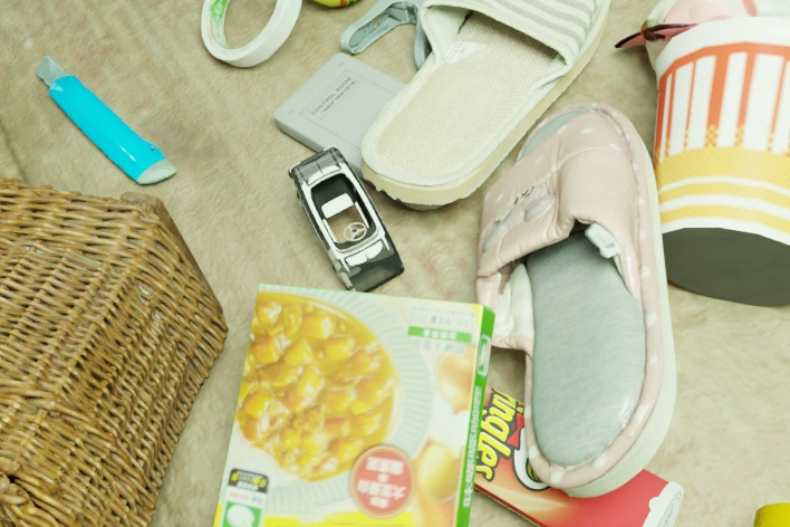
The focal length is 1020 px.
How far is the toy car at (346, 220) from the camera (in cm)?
63.6
